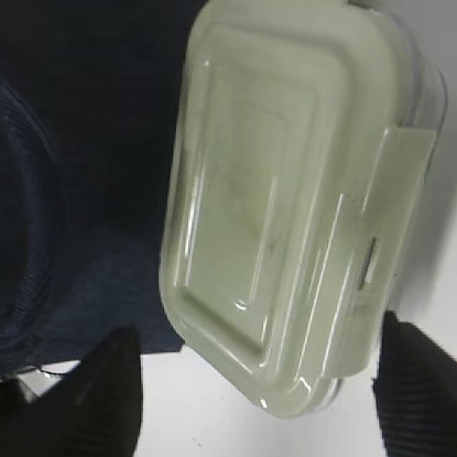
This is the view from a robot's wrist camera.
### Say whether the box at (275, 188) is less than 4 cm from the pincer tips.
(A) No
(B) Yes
(A)

